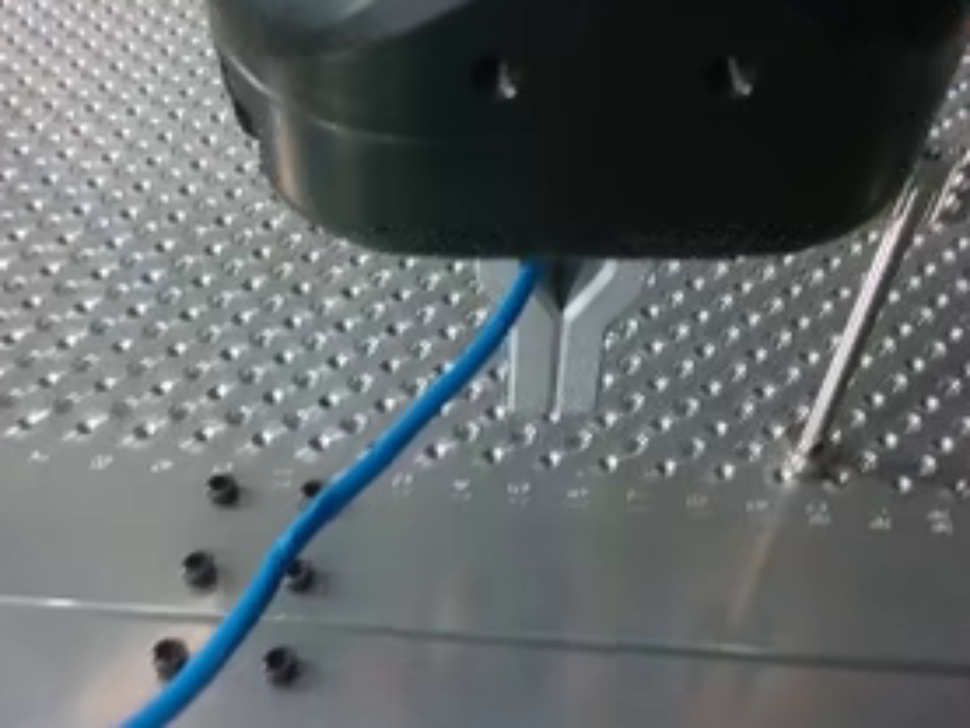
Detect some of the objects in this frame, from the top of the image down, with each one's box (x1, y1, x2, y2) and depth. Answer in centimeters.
silver metal rod: [788, 158, 945, 469]; 29.9 cm
black screw: [207, 472, 238, 508]; 34.8 cm
black screw: [182, 550, 217, 592]; 32.6 cm
black screw: [284, 560, 315, 595]; 32.2 cm
black screw: [151, 637, 189, 682]; 30.4 cm
black screw: [263, 648, 301, 686]; 29.9 cm

